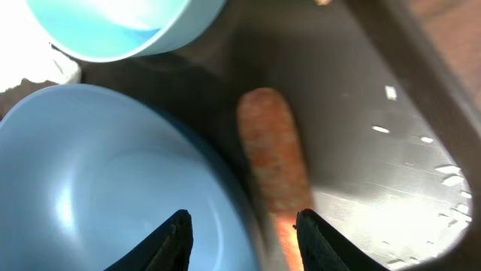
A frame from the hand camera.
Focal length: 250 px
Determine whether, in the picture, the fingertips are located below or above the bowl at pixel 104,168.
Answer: Below
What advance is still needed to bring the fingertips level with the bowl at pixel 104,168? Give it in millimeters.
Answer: 63 mm
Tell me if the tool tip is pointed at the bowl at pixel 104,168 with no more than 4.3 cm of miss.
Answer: No
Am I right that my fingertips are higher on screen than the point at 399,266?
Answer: Yes
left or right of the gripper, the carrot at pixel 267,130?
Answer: Right
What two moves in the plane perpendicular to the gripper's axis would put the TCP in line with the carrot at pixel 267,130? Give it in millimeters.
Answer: 12 mm right, then 26 mm up
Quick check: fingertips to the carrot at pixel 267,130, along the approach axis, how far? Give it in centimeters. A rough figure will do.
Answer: 3 cm
